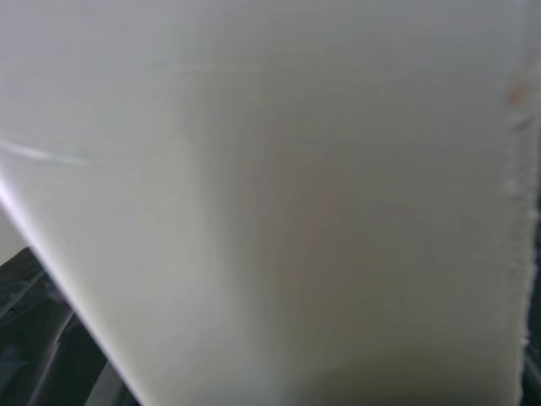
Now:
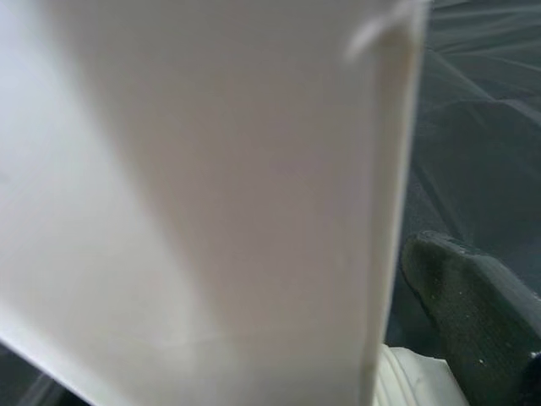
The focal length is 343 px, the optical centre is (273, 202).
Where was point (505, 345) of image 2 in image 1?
out of view
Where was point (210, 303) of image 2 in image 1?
out of view
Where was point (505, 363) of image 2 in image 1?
out of view
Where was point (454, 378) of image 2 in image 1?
out of view
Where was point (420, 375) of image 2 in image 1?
out of view
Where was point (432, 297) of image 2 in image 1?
out of view
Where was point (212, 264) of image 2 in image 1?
out of view
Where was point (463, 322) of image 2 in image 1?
out of view
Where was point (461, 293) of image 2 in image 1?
out of view
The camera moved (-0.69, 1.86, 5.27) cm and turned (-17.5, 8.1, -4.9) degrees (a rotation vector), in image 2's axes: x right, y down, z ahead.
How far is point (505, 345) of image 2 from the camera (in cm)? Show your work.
Same point in image 1: out of view, so can't triangulate
Depth by eye: about 6.4 cm
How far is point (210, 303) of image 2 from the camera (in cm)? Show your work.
Same point in image 1: out of view, so can't triangulate
Depth by eye: about 5.8 cm
